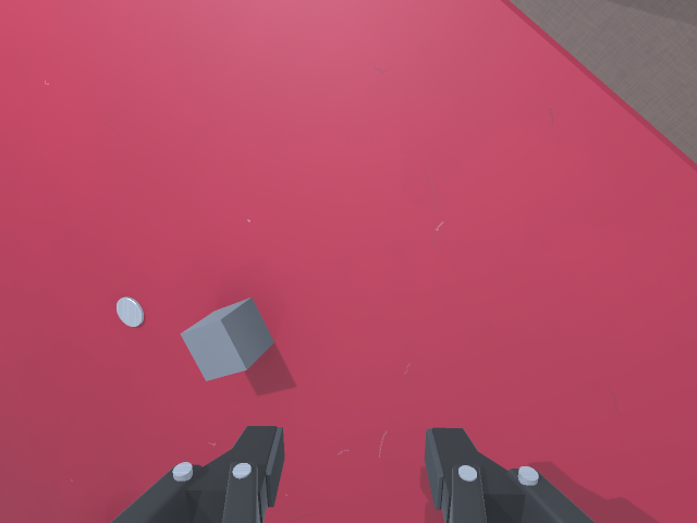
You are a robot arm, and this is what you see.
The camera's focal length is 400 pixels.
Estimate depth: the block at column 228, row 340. 0.183 m, roughly.
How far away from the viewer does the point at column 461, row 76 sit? Roughly 0.144 m.
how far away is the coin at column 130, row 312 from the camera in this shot About 0.233 m from the camera.
